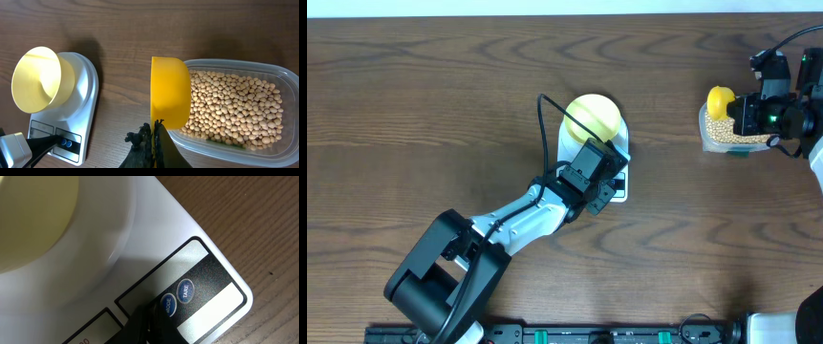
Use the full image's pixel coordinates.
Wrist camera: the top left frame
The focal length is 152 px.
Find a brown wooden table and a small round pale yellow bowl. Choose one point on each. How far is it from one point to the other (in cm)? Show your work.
Brown wooden table: at (139, 23), depth: about 31.6 cm
Small round pale yellow bowl: at (39, 80), depth: about 31.6 cm
Difference across the image: about 24.1 cm
Depth difference = 31.6 - 31.6 = 0.0 cm
Total distance = sqrt(difference across the image^2 + depth difference^2) = sqrt(24.1^2 + 0.0^2) = 24.1 cm
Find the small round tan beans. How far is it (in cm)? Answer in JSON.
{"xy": [238, 107], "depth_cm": 19.3}
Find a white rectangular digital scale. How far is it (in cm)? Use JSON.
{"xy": [83, 109], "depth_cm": 29.7}
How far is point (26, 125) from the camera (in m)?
0.36
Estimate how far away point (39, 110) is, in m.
0.25
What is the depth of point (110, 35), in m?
0.33
